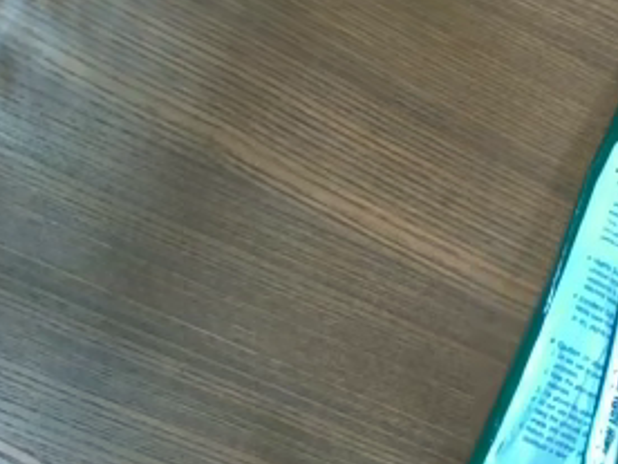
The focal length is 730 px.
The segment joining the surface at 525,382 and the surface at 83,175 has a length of 176 millimetres.
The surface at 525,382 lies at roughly 260 millimetres from the camera.
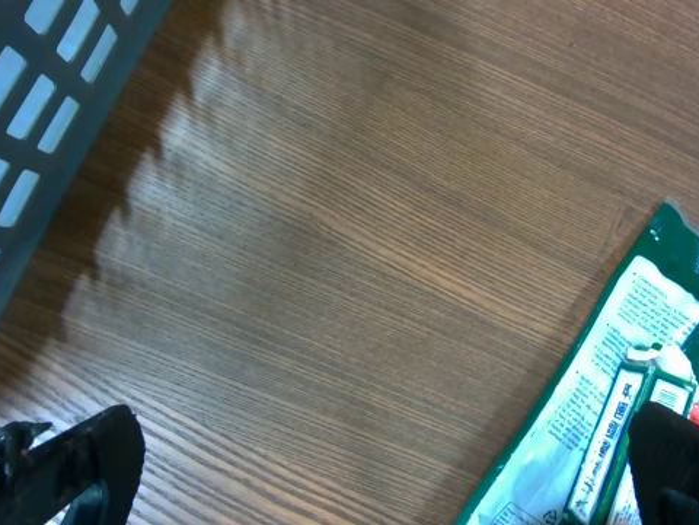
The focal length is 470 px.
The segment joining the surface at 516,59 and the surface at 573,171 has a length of 77 millimetres.
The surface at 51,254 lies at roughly 269 millimetres from the camera.
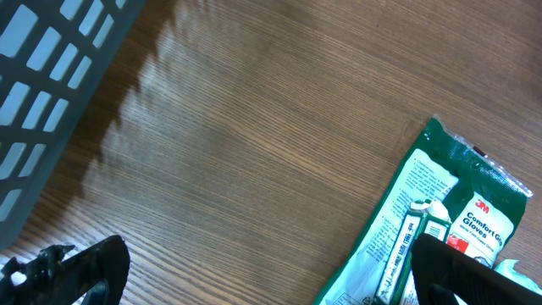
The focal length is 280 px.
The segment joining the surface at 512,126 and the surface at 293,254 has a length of 279 millimetres.
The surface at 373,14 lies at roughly 295 millimetres from the camera.
